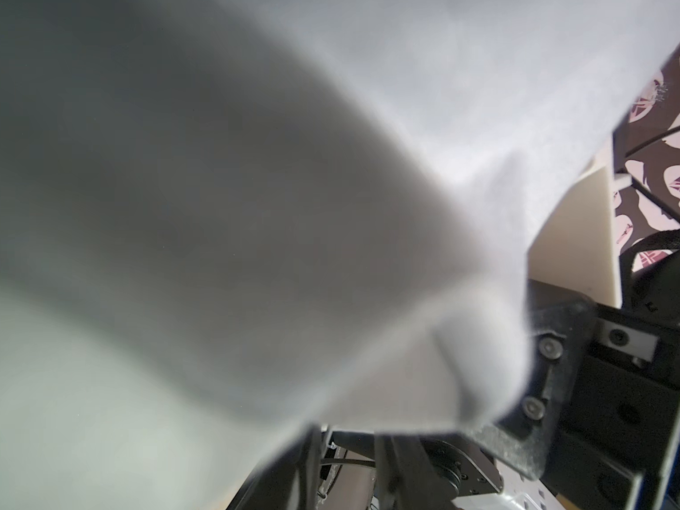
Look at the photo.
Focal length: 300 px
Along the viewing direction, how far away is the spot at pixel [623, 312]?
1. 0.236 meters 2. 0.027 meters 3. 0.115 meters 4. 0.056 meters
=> 3.
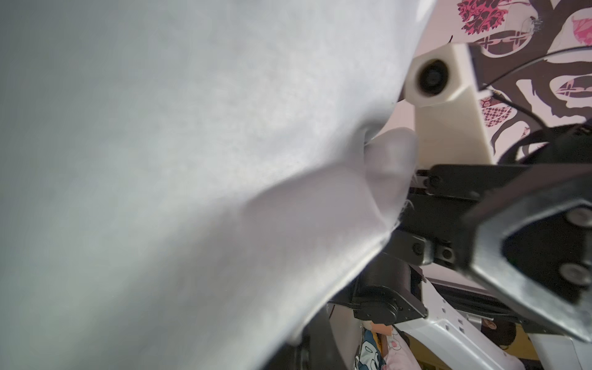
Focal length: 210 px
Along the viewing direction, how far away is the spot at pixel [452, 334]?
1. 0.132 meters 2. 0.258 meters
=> 2.
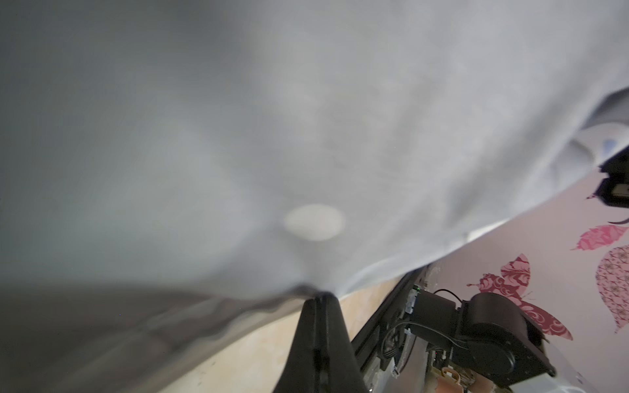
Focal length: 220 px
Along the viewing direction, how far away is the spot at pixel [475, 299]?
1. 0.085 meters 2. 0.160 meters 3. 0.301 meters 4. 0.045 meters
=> 3.
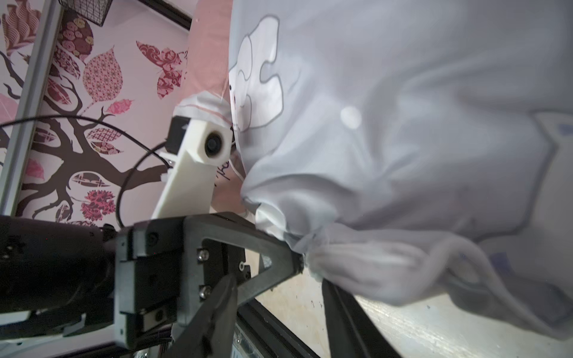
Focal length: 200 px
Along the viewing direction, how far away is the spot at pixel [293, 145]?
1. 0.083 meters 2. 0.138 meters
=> 2.
